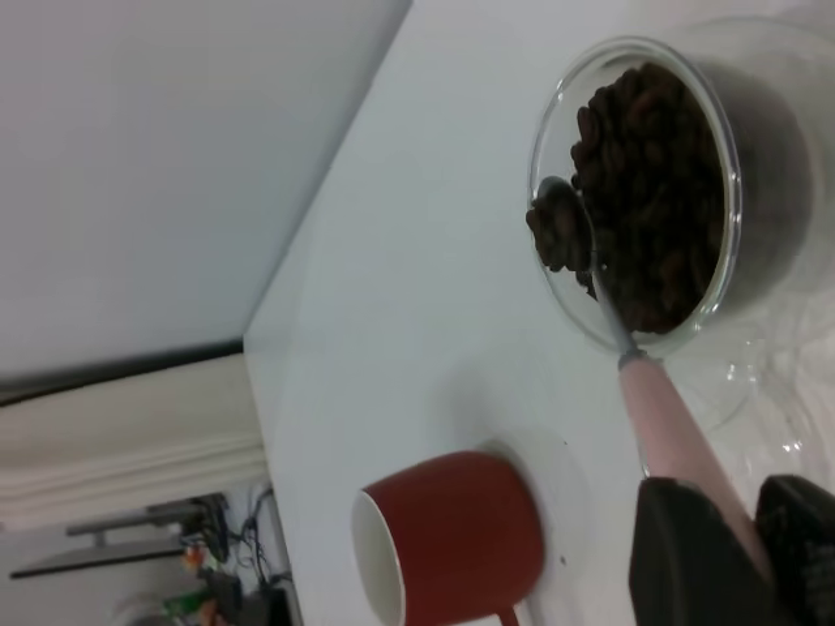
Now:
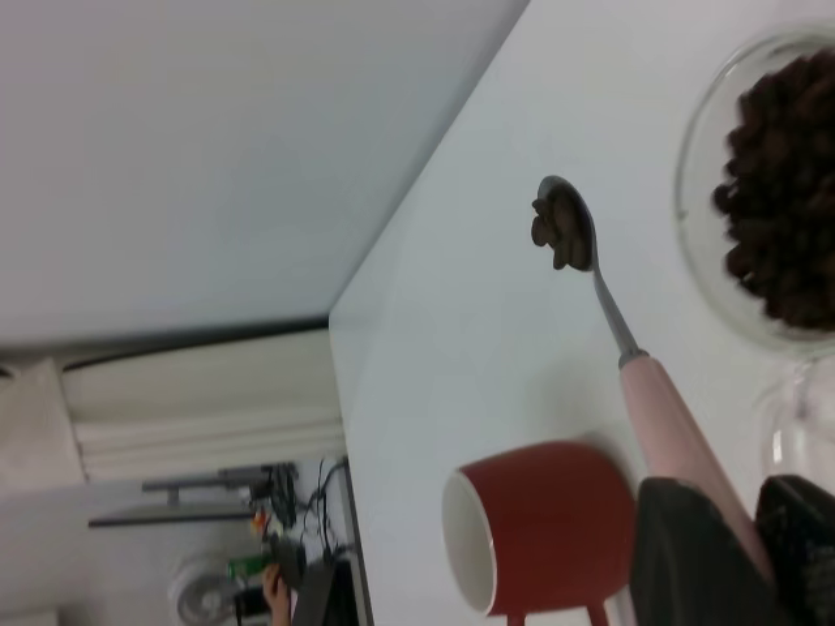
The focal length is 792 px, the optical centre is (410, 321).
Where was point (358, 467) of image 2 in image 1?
[283, 493]
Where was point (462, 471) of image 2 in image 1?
[366, 491]
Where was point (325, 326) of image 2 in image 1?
[241, 350]
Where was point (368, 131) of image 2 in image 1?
[262, 155]
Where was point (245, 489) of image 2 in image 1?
[175, 525]
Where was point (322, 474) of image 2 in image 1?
[252, 502]
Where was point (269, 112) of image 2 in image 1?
[156, 141]
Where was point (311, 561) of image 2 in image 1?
[247, 593]
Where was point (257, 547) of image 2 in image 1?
[193, 583]
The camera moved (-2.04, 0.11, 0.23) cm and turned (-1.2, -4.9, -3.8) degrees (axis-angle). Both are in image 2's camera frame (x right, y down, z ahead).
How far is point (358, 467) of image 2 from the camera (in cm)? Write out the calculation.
In image 1: (283, 493)
Lens distortion: small
Corrected for the turn = (283, 493) rotated by (1.2, 4.9, 3.8) degrees = (342, 468)
Parallax in x = 342 - 358 = -16 px
Pixels from centre = 342 - 410 = -68 px
Depth = (focal length * move right - pixels from centre * move ahead) / parallax = (792 * (-2.04) - (-68) * 0.23) / (-16) = (-1615.68 - (-15.64)) / (-16) = -1600.04 / (-16) = 100.0 cm
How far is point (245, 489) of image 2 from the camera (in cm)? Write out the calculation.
In image 1: (175, 525)
Lens distortion: small
Corrected for the turn = (175, 525) rotated by (1.2, 4.9, 3.8) degrees = (236, 490)
Parallax in x = 236 - 245 = -9 px, too small to triangulate
Estimated depth ~ 232.9 cm
